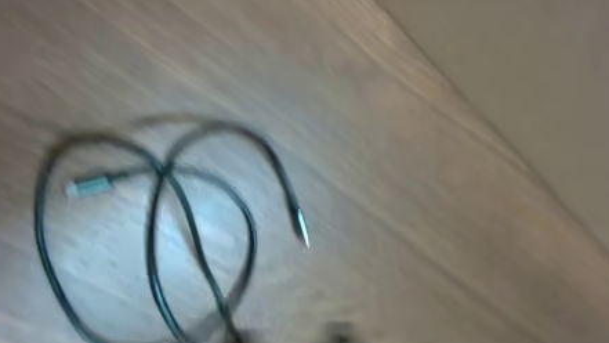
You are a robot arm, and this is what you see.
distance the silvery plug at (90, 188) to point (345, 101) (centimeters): 23
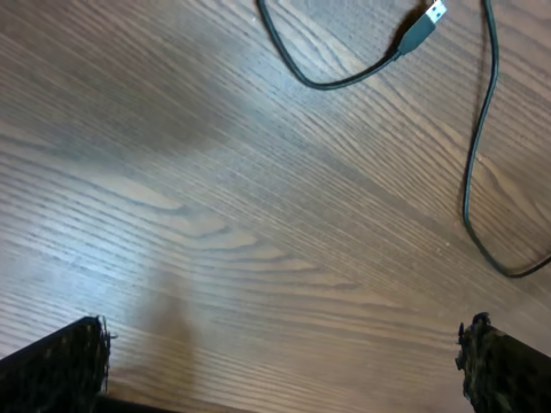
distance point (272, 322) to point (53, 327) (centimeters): 18
